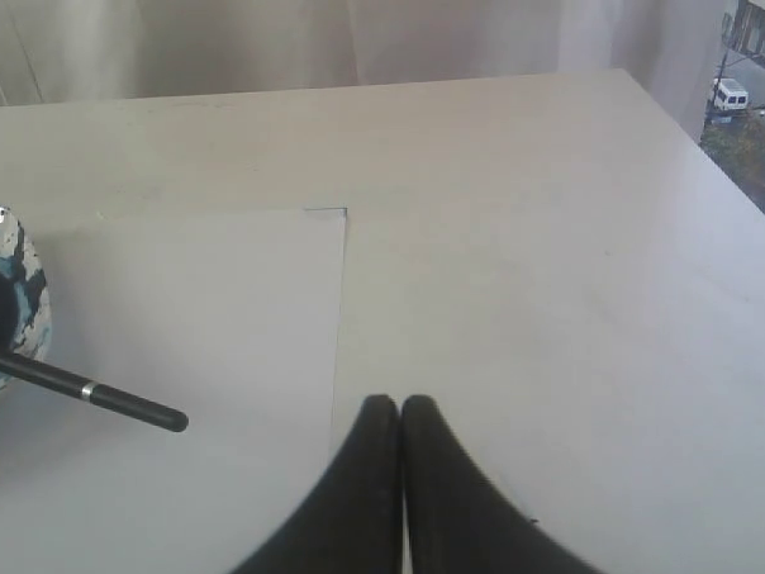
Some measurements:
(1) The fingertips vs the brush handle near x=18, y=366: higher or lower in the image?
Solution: In the image, the fingertips appear lower than the brush handle near x=18, y=366.
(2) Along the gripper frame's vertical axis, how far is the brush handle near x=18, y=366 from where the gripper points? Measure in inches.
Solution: You'd move 2.9 inches down.
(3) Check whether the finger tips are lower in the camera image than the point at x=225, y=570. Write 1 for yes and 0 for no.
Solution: 0.
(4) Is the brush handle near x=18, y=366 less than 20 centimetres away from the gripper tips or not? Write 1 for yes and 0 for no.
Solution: 0
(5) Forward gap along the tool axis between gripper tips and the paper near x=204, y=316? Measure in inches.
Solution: Looks like 10.3 inches.
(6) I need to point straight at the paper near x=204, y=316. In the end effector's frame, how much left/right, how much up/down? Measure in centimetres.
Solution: It's 11.4 centimetres to the left and 8.7 centimetres down in the gripper's frame.
